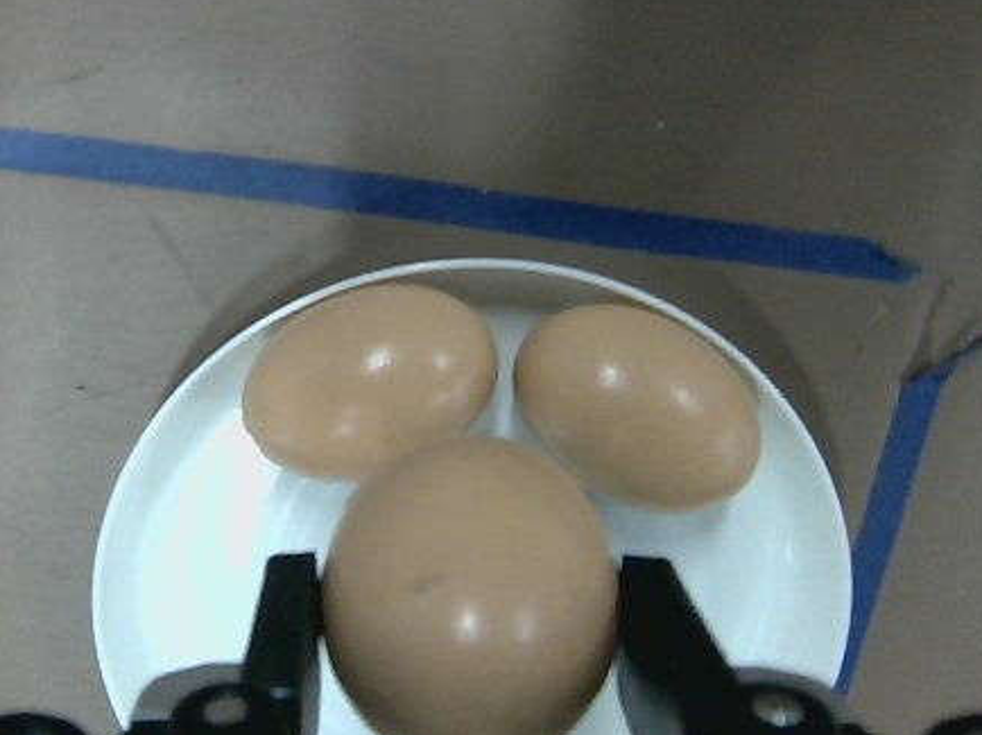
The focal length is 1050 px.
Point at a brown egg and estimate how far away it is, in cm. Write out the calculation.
Position in the image: (471, 598)
Edge pixels: (324, 603), (616, 603)
Size in the image = 616 − 324 = 292 px
Physical size ≈ 3.7 cm
Distance from the camera = focal length × physical size ÷ size in the image = 1050 × 3.7 ÷ 292 = 13.3 cm
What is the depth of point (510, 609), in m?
0.124
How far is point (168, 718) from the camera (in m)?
0.108
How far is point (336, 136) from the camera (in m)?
0.242
